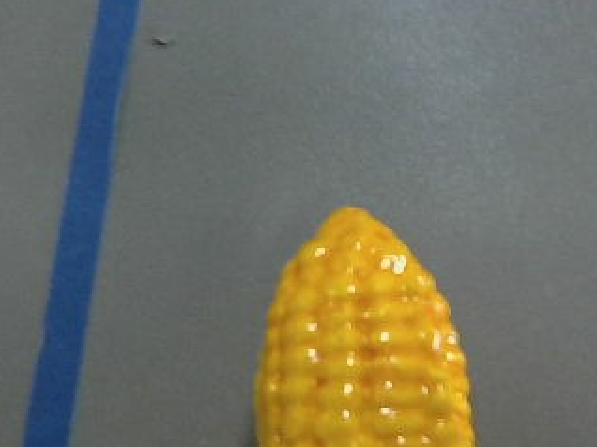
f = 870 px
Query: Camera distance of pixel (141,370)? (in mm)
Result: 198 millimeters.
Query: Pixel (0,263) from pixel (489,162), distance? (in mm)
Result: 120 millimeters.
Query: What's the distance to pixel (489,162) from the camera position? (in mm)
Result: 212 millimeters.
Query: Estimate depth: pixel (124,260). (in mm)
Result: 205 millimeters.
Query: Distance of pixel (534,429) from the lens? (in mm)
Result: 193 millimeters.
